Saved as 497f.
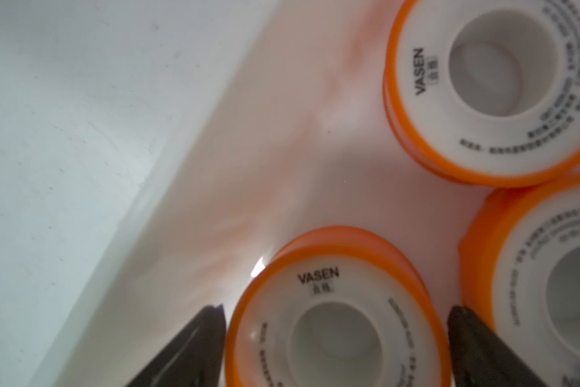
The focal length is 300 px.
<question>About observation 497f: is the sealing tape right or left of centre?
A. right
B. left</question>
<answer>A</answer>
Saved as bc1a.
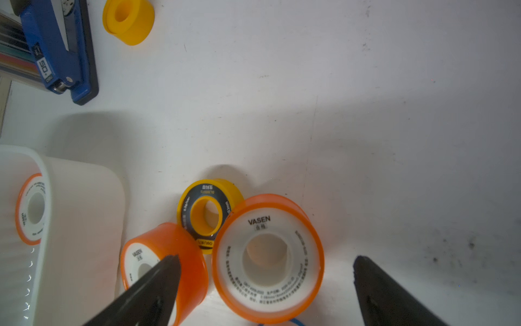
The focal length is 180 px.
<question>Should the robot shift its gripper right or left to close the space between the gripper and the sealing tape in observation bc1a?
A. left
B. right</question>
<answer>A</answer>
